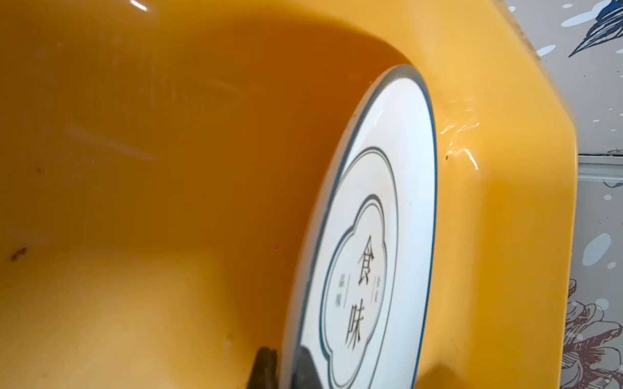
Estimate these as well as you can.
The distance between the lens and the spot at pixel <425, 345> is 267mm.
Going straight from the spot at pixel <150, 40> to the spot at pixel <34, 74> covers 31mm.
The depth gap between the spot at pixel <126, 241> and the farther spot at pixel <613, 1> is 192mm.
